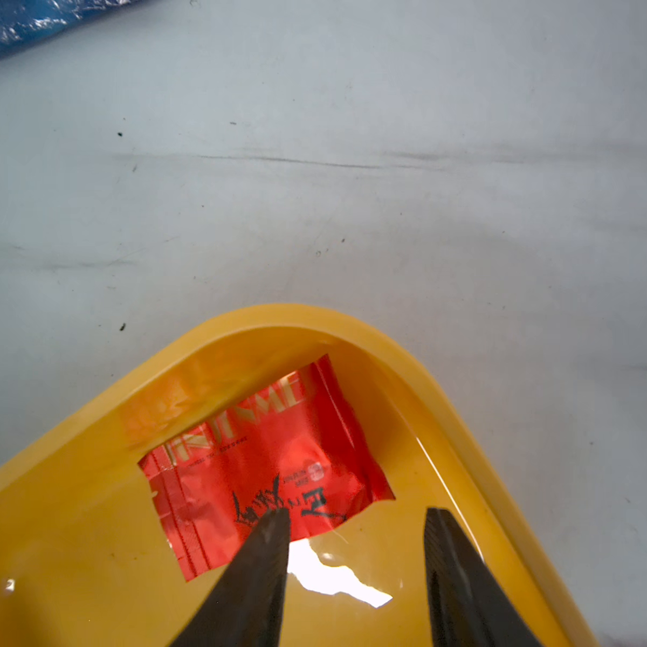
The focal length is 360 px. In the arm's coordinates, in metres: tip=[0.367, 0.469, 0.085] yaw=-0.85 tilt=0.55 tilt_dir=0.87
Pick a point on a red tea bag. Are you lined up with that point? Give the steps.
Red tea bag: pixel (296, 477)
Where the gripper would land: (371, 483)
Error right in the image ~ -0.026 m
Error up in the image ~ 0.002 m
Image right, in the arm's axes = (cos(yaw), sin(yaw)) = (cos(-0.85), sin(-0.85)) = (0.660, -0.751)
Image up, in the arm's axes = (-sin(yaw), cos(yaw)) = (0.751, 0.660)
Move = error right * image right + error up * image up = -0.026 * (0.660, -0.751) + 0.002 * (0.751, 0.660) = (-0.016, 0.021) m
Target = tip + move = (0.367, 0.469) + (-0.016, 0.021) = (0.351, 0.490) m
Length of the move = sqrt((-0.016)**2 + 0.021**2) = 0.026 m
Lined up (within 0.02 m)? 0.026 >= 0.02, so no
